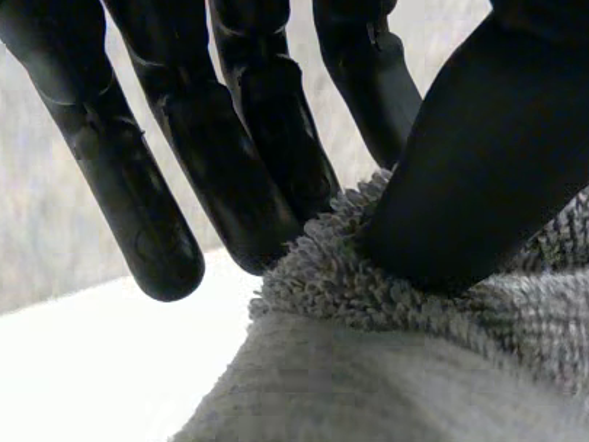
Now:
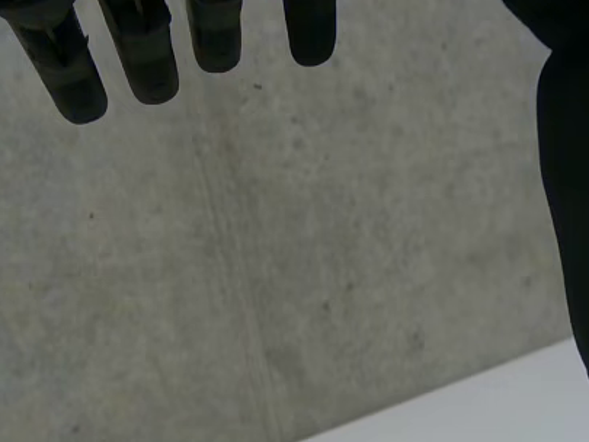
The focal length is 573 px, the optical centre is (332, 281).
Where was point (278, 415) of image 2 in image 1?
hidden
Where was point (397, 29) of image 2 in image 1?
out of view
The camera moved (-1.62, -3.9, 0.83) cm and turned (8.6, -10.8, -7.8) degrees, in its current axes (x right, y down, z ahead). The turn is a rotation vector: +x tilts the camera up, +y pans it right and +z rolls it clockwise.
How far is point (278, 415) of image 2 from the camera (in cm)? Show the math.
In image 1: hidden, so can't triangulate
Estimated depth ≈ 67.2 cm
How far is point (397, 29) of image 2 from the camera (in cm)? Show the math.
In image 1: out of view, so can't triangulate
Estimated depth ≈ 65.7 cm
